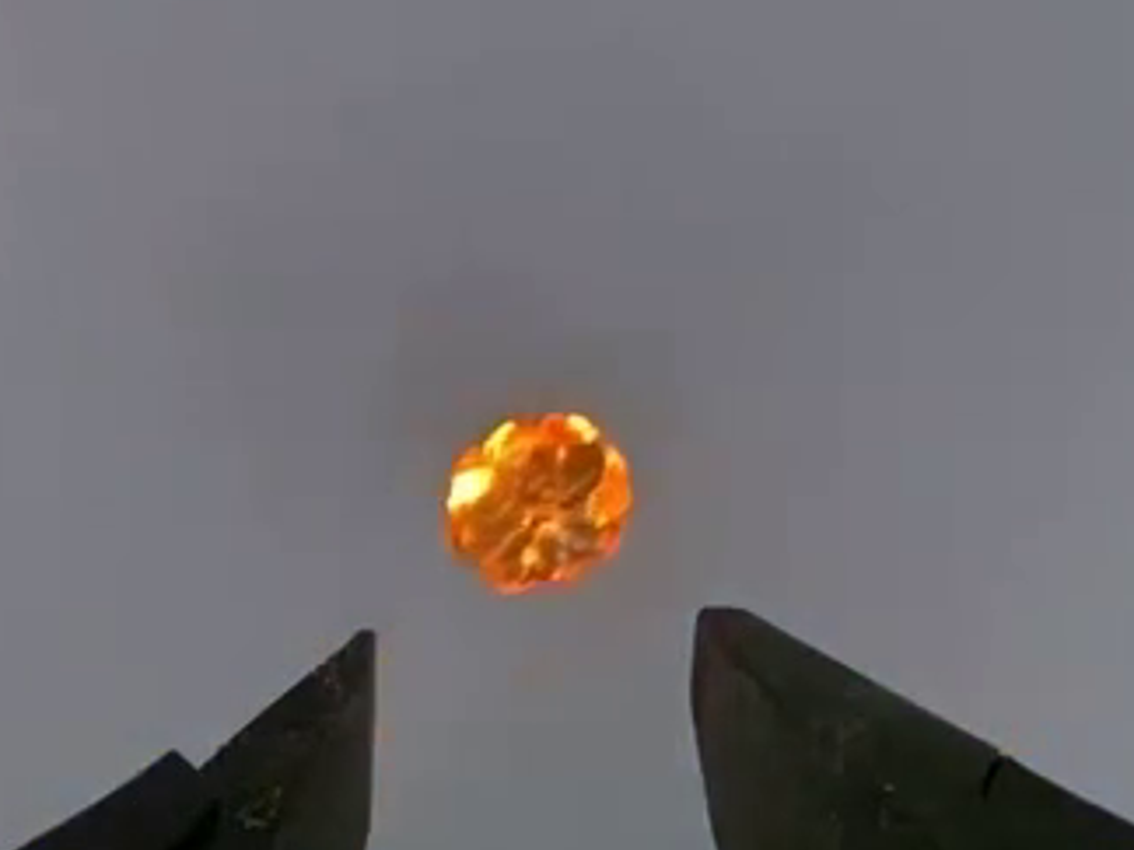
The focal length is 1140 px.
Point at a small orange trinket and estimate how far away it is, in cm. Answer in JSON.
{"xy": [540, 501], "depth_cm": 15.0}
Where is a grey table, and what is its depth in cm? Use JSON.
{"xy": [152, 243], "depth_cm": 14.1}
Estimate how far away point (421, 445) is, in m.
0.150
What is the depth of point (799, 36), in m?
0.133
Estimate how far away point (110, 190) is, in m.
0.139
